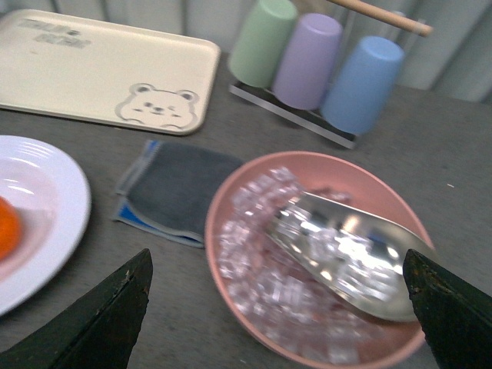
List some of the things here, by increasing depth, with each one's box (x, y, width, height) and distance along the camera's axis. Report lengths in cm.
clear plastic ice cube: [327, 341, 33, 24], 23.3 cm
clear plastic ice cube: [228, 280, 30, 34], 25.7 cm
metal scoop: [267, 192, 170, 129], 27.0 cm
clear plastic ice cube: [218, 247, 33, 33], 27.1 cm
clear plastic ice cube: [308, 228, 32, 33], 27.7 cm
clear plastic ice cube: [219, 218, 35, 30], 28.9 cm
orange fruit: [0, 197, 22, 62], 29.4 cm
clear plastic ice cube: [247, 175, 30, 20], 30.7 cm
clear plastic ice cube: [270, 167, 27, 16], 31.4 cm
pink bowl: [205, 151, 226, 218], 32.7 cm
white plate: [0, 135, 91, 180], 34.3 cm
dark gray cloth: [117, 141, 125, 106], 37.0 cm
blue cup: [320, 36, 84, 99], 37.3 cm
purple cup: [272, 13, 70, 97], 40.1 cm
green cup: [228, 0, 70, 88], 42.8 cm
cup rack: [229, 81, 131, 68], 48.7 cm
cream bear tray: [0, 10, 220, 125], 50.0 cm

